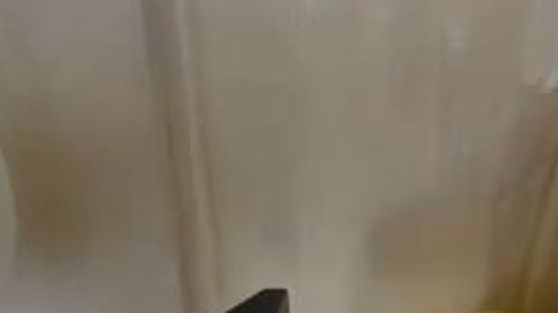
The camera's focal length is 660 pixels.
Comparing pixel (146, 255) and pixel (346, 124), the smaller distance from the camera belongs to pixel (346, 124).
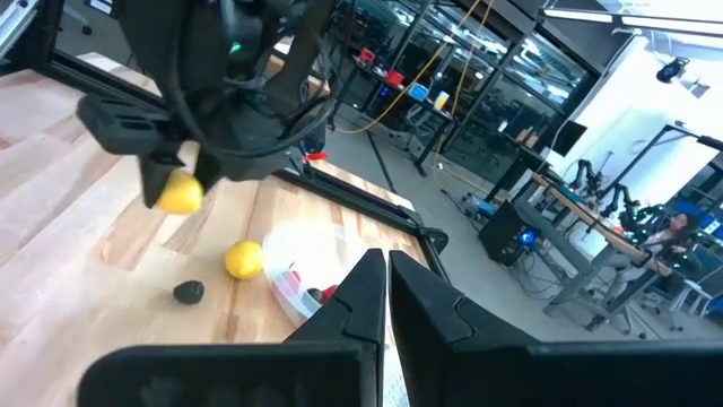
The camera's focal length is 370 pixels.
Comparing pixel (620, 112) and pixel (634, 222), the smaller distance from the camera belongs to pixel (634, 222).
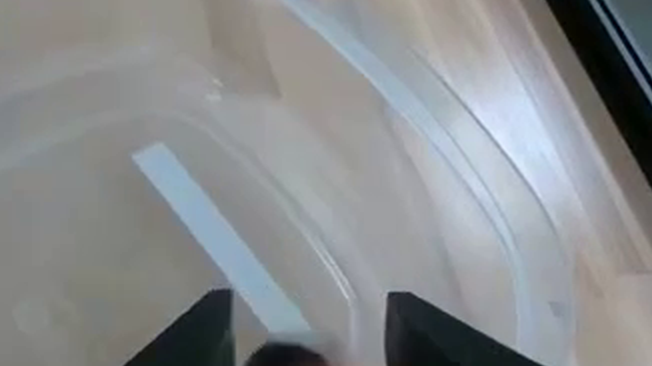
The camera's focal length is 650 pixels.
Comparing pixel (111, 75) and pixel (497, 241), the smaller distance from the camera belongs to pixel (111, 75).
